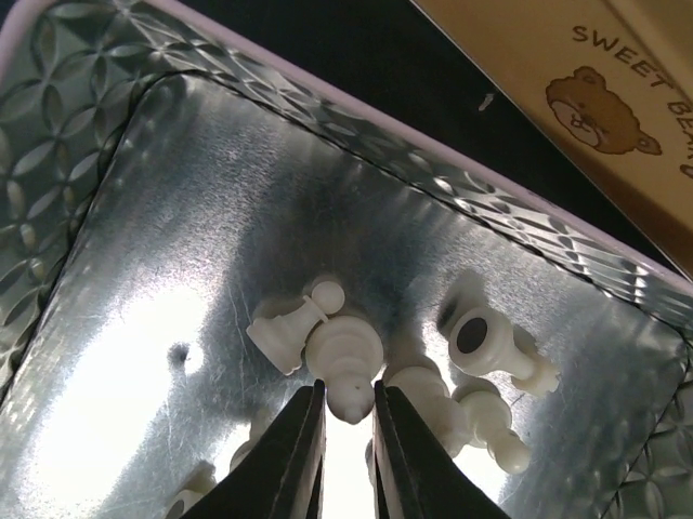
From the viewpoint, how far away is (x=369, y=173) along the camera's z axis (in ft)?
0.36

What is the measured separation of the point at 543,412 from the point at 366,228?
0.249ft

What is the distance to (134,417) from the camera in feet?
0.36

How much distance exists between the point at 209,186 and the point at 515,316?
0.09 meters

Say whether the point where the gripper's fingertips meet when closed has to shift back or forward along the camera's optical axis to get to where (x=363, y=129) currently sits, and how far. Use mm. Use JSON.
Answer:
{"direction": "back", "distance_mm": 21}

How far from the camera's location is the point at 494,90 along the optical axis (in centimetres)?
11.3

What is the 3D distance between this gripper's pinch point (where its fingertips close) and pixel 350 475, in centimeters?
3.7

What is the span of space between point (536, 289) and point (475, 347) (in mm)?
27

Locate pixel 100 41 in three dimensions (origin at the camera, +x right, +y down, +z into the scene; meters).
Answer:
(-0.042, -0.038, 0.072)

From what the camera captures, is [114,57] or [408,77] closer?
[114,57]

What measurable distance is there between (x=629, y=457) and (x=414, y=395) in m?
0.08

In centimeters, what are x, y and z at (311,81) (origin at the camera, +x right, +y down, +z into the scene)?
(-0.5, -2.6, 6.1)

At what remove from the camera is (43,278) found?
97 mm

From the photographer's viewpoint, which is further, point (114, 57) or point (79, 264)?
point (79, 264)

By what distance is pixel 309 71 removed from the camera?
108 millimetres

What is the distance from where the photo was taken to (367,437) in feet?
0.39

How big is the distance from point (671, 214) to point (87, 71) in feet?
0.44

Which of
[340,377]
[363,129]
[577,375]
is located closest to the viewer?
[363,129]

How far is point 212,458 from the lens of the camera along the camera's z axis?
0.12 metres

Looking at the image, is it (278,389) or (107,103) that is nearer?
(107,103)

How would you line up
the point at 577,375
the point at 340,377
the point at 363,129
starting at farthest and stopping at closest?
1. the point at 577,375
2. the point at 340,377
3. the point at 363,129

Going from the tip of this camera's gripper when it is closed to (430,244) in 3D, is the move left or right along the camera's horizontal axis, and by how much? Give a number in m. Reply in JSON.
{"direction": "right", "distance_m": 0.021}

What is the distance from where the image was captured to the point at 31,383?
106 mm

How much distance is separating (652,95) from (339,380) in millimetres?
85

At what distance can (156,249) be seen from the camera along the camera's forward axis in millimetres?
106

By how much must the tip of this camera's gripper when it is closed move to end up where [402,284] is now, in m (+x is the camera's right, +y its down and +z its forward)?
(0.014, -0.027, 0.019)

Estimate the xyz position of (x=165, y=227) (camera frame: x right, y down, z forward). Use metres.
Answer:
(-0.045, -0.009, 0.105)
